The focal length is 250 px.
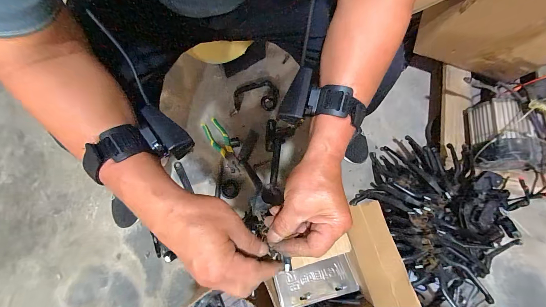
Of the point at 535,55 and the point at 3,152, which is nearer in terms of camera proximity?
the point at 535,55

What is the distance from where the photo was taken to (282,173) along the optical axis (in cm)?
78.9

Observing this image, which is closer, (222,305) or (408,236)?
(222,305)

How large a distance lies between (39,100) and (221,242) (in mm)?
229

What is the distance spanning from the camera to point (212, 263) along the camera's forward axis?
0.754 ft

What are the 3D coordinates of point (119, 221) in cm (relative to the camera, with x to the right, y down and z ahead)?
(-43.8, 19.4, 72.6)

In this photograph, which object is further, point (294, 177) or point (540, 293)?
point (540, 293)

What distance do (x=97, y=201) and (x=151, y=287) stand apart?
300mm

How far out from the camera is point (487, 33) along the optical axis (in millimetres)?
619

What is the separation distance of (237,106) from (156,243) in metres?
0.47

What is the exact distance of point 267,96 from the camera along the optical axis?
2.786 feet

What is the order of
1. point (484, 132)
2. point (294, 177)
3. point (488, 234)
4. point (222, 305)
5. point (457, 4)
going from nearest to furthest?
point (294, 177) < point (222, 305) < point (488, 234) < point (457, 4) < point (484, 132)

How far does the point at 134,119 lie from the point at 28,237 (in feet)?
2.56

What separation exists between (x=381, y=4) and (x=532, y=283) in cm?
92.7

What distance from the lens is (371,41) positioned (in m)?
0.30

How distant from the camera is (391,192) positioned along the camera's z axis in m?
0.70

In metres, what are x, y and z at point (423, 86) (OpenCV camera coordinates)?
(0.517, -0.230, 0.876)

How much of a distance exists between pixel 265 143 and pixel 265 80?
0.22 meters

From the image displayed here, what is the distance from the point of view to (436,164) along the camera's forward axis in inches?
27.11

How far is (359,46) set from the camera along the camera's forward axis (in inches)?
11.84

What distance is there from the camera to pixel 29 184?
2.579ft

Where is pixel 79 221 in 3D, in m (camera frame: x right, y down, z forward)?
(-0.574, 0.201, 0.755)

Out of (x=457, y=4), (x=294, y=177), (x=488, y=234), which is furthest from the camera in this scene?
(x=457, y=4)
